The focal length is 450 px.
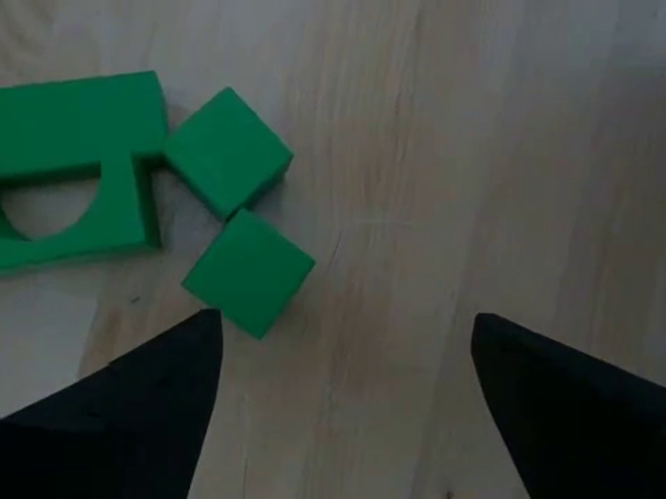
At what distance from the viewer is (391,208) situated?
174 millimetres

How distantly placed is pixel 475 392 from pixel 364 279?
0.063 metres

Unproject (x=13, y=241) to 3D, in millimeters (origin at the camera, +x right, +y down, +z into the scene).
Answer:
(-90, -2, 120)

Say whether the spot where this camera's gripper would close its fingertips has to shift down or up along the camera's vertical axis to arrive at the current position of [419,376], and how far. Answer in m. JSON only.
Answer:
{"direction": "down", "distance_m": 0.030}

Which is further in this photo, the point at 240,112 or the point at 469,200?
the point at 469,200

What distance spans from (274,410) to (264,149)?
0.304 feet

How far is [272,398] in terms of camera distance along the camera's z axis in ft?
0.529

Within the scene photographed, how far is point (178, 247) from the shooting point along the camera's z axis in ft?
0.514

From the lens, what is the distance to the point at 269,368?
0.162 metres

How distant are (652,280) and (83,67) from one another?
24.1cm

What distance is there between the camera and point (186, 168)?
132 mm

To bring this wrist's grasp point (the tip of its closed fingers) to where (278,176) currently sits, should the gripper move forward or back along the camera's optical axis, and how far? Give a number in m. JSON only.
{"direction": "forward", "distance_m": 0.040}

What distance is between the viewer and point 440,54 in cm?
18.1

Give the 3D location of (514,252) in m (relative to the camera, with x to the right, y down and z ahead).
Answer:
(0.072, 0.001, 0.184)

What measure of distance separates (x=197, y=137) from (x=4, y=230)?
0.219ft

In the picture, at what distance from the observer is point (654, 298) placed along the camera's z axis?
197 mm

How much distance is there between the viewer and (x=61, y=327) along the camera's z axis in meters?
0.147

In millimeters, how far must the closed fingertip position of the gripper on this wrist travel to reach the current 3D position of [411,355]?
72

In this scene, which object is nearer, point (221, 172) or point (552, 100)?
point (221, 172)

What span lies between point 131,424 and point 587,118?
0.673 ft

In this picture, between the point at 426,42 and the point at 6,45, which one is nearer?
the point at 6,45

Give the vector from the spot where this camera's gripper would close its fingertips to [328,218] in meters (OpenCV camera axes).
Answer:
(-0.006, -0.031, 0.059)

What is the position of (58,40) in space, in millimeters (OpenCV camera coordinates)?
(-97, -74, 151)

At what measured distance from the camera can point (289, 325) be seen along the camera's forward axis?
6.45 inches

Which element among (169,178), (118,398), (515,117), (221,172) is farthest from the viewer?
(515,117)

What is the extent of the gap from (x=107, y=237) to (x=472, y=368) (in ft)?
0.457

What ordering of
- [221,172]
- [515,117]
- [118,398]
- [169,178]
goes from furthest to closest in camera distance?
1. [515,117]
2. [169,178]
3. [221,172]
4. [118,398]
